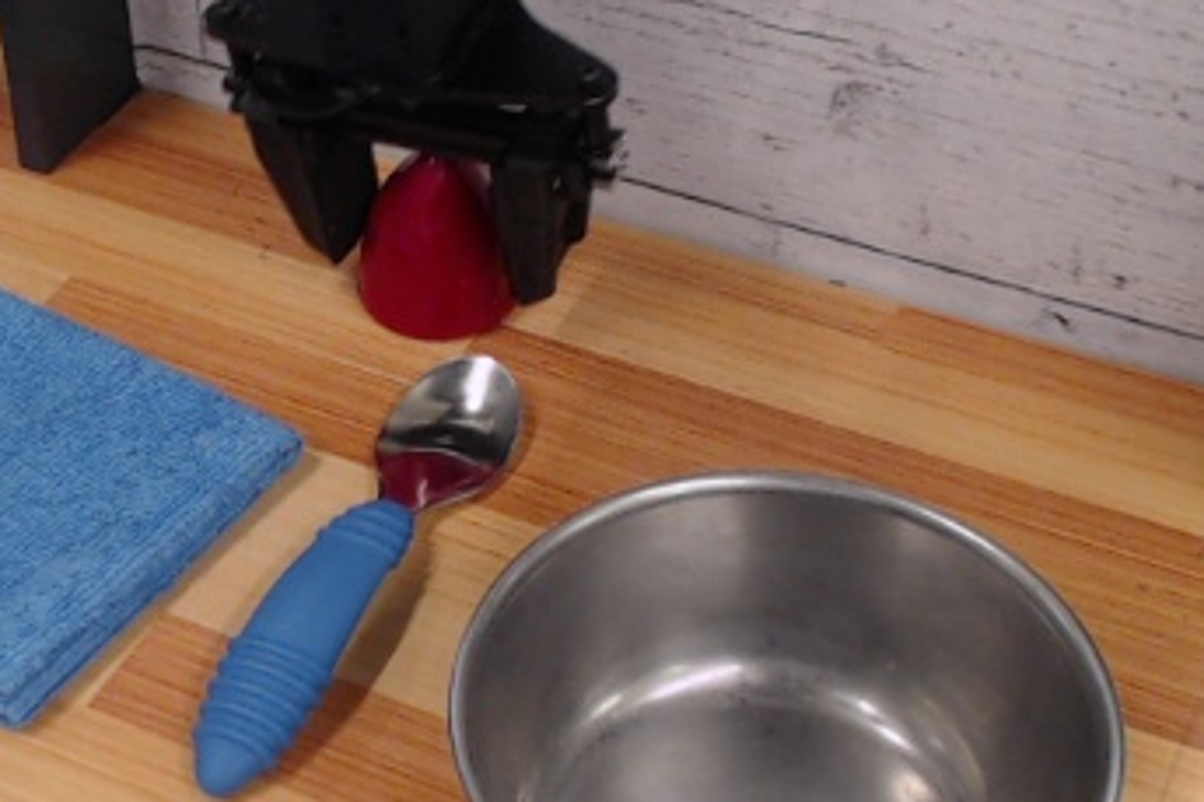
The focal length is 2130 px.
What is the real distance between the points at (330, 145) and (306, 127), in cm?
2.1
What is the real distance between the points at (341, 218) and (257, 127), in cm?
4.0
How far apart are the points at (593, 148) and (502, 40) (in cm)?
3.2
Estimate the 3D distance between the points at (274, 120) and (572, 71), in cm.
7.5
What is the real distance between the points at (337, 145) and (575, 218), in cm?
6.1
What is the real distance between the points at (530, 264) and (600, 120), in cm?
4.4
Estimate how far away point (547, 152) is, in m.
0.474
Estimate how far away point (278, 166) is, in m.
0.513
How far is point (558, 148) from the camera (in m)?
0.475
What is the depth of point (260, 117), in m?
0.500
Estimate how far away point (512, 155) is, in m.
0.476
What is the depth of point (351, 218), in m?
0.540
